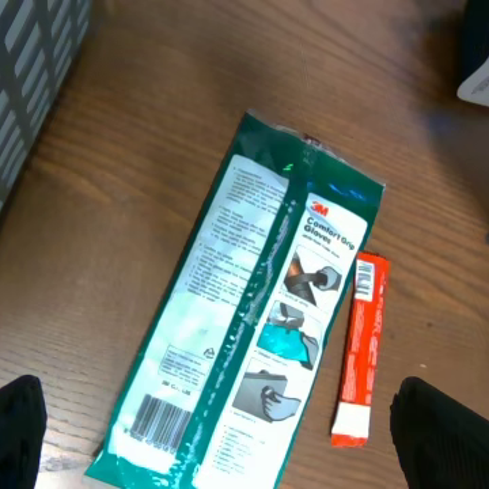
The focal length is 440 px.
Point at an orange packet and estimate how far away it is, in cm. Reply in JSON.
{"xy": [372, 265], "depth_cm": 37.3}
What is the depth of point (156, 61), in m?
0.36
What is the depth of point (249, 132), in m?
0.37
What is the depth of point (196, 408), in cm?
32.0
